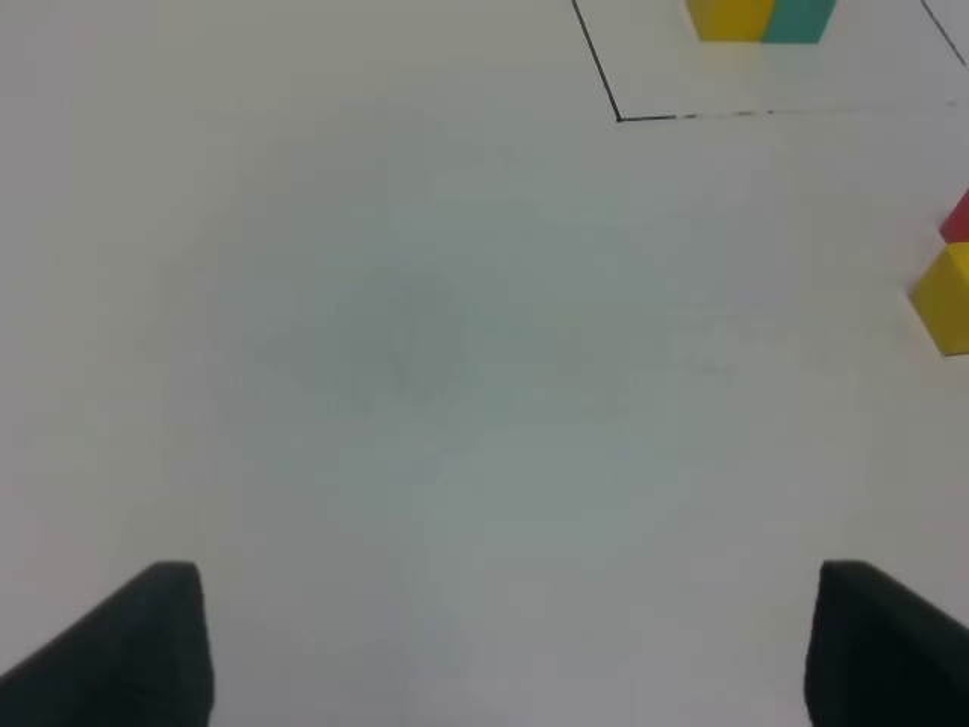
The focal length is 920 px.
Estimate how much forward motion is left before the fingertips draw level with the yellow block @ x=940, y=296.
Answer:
About 12.2 inches.
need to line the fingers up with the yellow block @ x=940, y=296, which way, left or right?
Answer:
From what I can see, right.
